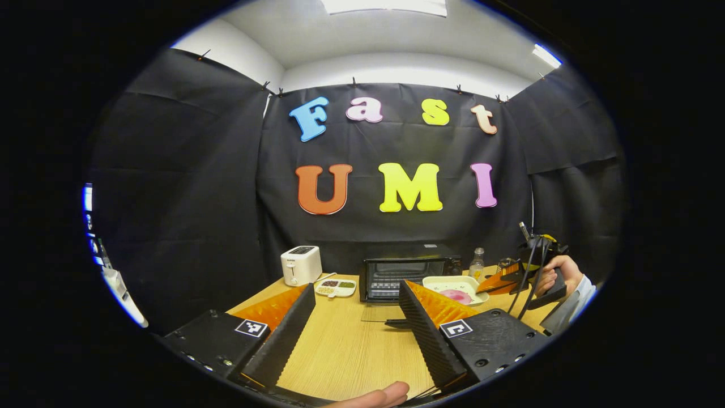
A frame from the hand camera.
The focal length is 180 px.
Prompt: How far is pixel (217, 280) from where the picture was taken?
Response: 57.7 cm.

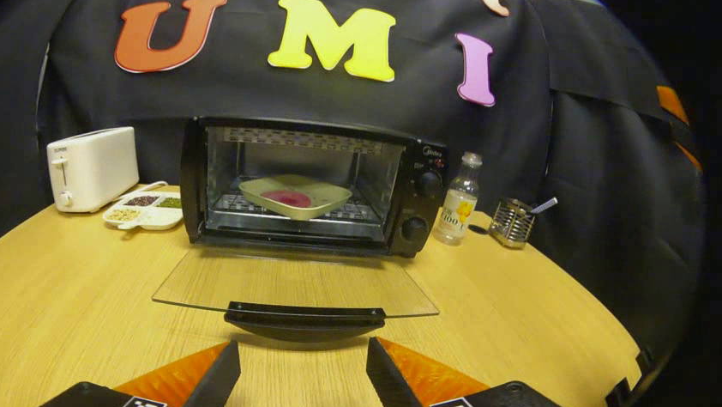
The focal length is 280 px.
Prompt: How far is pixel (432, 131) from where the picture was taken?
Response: 73.6 cm.

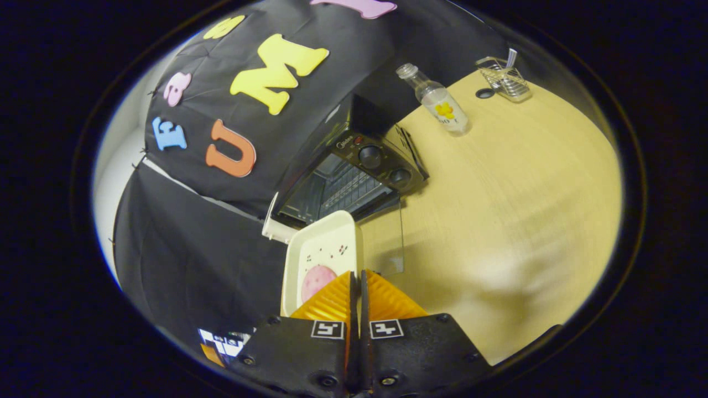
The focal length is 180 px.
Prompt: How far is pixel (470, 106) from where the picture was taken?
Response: 29.9 cm.

